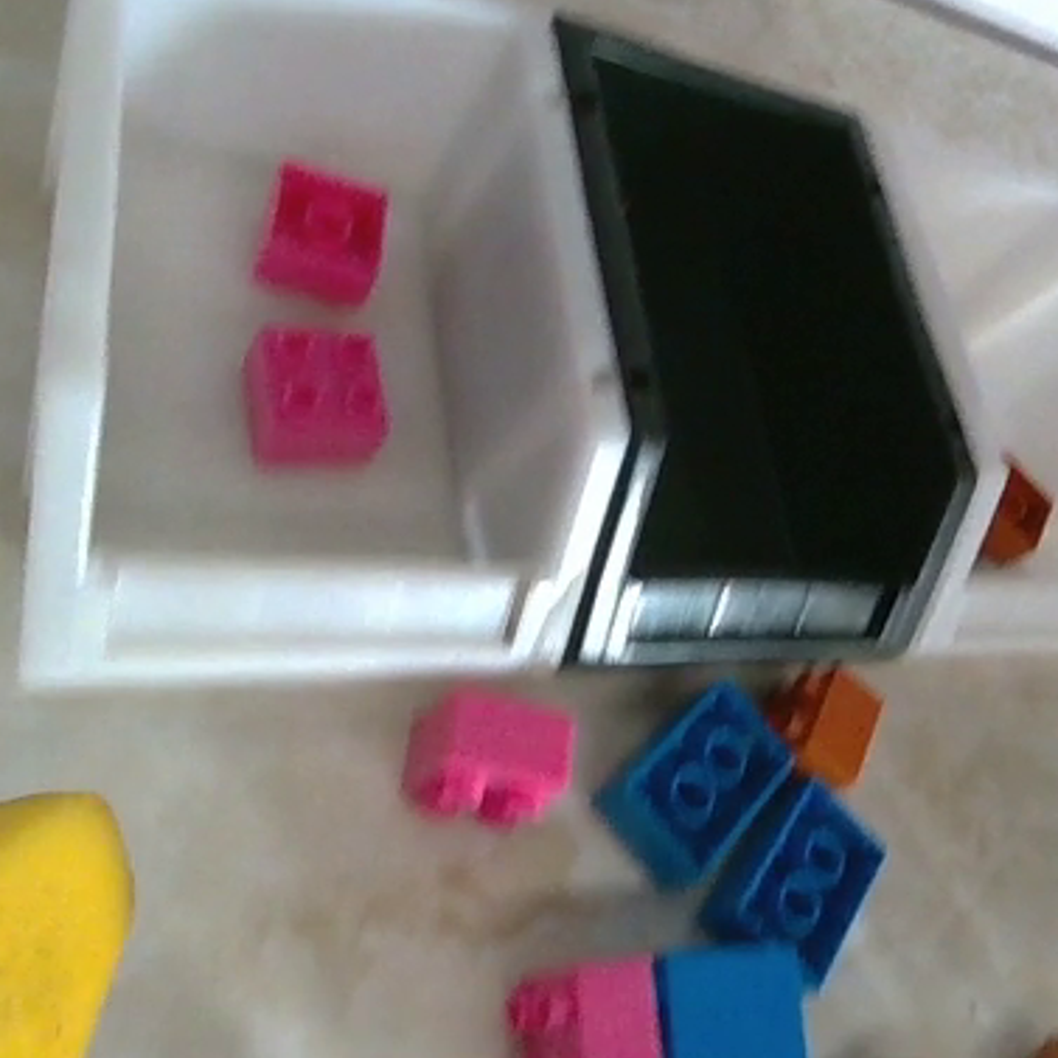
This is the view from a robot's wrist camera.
If someone named the wrong side of the orange brick at (832, 719) for the stray magenta brick at (489, 759) from the camera's view, which side would the error say: right or left?
right
Suppose an object were set at the exact midpoint of the orange brick at (832, 719) and the stray magenta brick at (489, 759). Would it show up right of the orange brick at (832, 719) in the image?
no
If you covered the left half of this photo with your hand, would most of the black tray at (759, 310) still be visible?
yes
